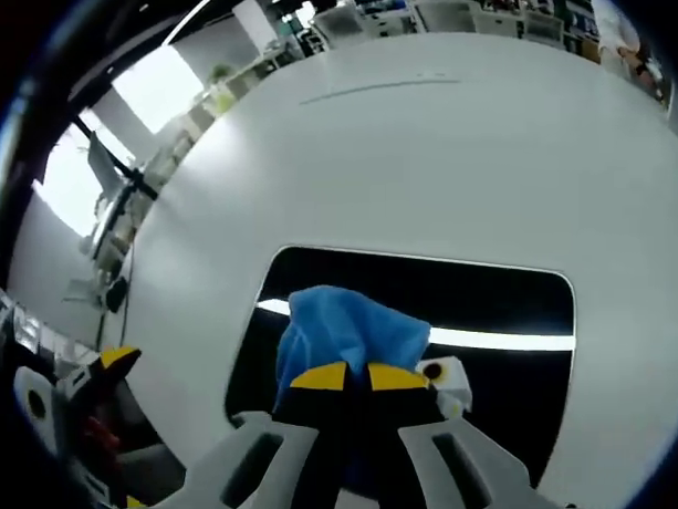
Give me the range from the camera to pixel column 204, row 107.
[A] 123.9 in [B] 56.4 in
[A] 123.9 in
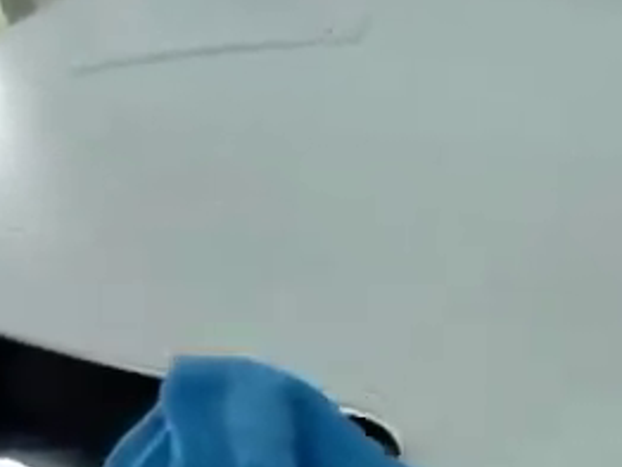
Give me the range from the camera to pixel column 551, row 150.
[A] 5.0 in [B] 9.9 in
[B] 9.9 in
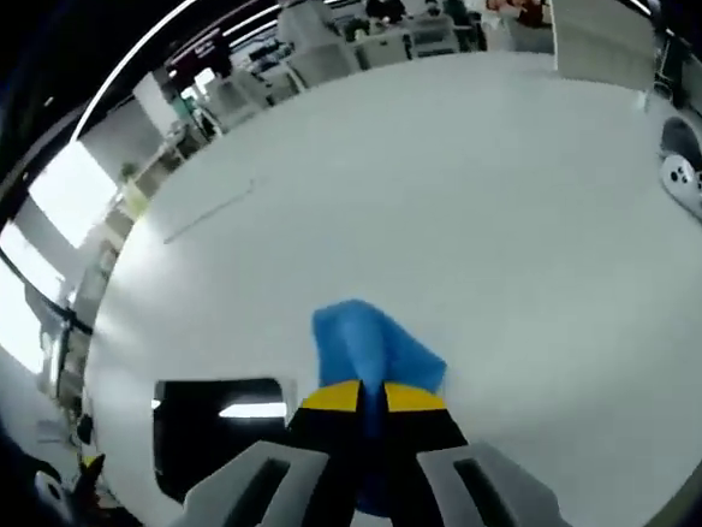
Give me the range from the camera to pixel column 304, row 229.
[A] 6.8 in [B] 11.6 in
[B] 11.6 in
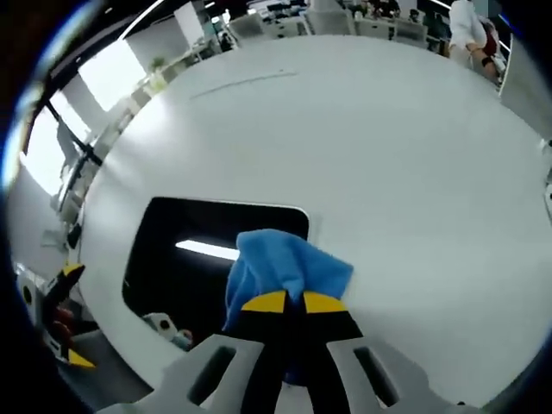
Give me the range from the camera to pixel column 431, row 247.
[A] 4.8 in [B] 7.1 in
[A] 4.8 in
